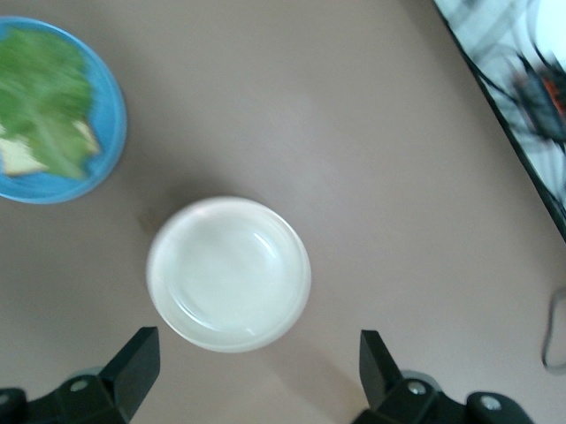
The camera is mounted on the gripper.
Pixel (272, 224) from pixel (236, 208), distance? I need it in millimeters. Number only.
50

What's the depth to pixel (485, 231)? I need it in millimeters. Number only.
487

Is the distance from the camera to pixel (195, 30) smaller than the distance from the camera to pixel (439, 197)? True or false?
true

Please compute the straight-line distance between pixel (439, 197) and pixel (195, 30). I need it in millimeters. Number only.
382

